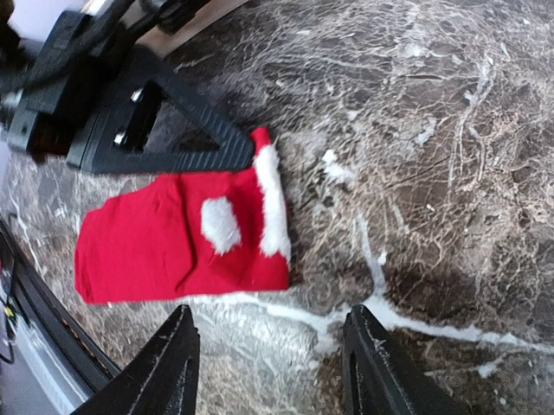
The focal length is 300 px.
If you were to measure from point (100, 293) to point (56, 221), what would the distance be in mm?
129

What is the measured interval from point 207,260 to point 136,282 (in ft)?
0.205

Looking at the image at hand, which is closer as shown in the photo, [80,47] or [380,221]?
[80,47]

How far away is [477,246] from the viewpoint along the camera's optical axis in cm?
10.2

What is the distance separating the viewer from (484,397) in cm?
8.4

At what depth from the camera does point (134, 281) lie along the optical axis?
178mm

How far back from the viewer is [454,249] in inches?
4.17

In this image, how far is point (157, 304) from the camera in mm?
171

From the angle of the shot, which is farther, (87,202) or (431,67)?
(87,202)

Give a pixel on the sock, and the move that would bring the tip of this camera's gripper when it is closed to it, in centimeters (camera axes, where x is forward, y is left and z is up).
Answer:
(174, 246), offset (8.2, 5.5, 0.8)

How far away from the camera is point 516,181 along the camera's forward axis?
97mm

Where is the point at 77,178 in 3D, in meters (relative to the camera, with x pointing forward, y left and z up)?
(0.253, 0.190, 0.030)

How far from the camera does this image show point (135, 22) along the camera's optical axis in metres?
0.131

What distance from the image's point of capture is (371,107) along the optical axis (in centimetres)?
13.4

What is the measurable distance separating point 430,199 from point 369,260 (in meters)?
0.038

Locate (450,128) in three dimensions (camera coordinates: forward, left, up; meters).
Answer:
(0.115, -0.083, 0.037)

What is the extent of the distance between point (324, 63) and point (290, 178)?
70 mm

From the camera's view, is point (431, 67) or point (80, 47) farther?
point (431, 67)
